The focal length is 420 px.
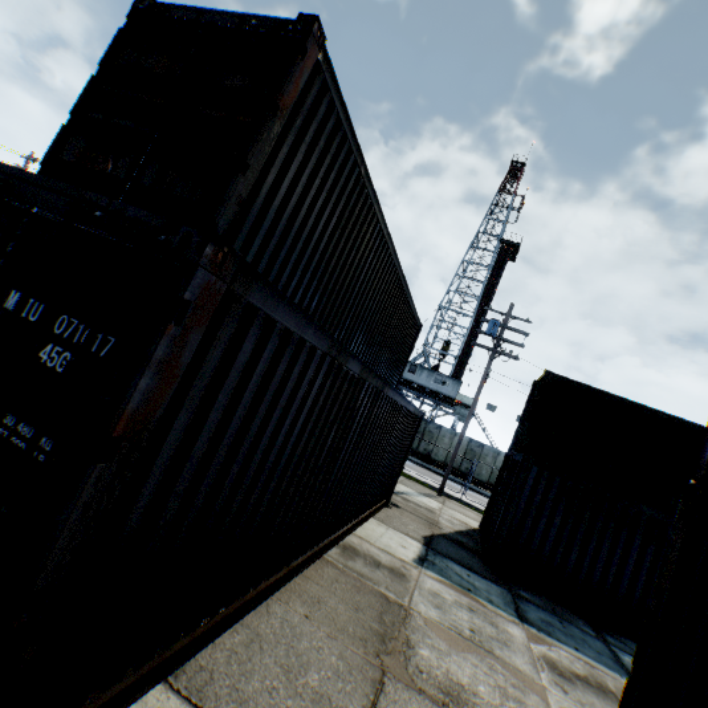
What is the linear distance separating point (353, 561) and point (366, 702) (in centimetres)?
332

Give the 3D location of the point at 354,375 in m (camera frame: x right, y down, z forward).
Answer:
(0.01, 0.26, 5.29)

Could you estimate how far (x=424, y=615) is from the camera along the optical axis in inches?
260

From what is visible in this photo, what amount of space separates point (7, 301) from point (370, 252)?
260 inches

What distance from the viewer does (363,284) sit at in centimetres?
862

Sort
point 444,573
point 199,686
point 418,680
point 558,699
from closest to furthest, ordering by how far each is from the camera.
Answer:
point 199,686, point 418,680, point 558,699, point 444,573

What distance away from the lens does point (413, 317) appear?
14019 millimetres

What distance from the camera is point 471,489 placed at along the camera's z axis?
32.2 m

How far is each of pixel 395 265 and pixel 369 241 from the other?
2.18 metres

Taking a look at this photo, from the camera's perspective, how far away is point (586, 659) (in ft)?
25.4

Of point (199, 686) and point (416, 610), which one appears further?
point (416, 610)

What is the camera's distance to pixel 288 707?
3.68 meters

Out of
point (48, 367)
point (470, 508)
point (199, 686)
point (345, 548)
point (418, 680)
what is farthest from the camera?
point (470, 508)

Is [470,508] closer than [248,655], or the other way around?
[248,655]

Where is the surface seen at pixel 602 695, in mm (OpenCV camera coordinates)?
(3708, 5070, 6592)

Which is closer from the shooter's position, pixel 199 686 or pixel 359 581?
pixel 199 686

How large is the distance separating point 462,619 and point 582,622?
4822mm

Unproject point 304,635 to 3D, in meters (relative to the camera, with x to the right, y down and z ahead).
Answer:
(-0.54, 3.03, 4.76)

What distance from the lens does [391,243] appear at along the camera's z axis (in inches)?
363

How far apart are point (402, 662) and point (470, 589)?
4.21 metres

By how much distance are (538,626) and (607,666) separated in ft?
3.92

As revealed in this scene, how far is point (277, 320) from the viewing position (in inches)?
119

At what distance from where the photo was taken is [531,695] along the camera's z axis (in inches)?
222
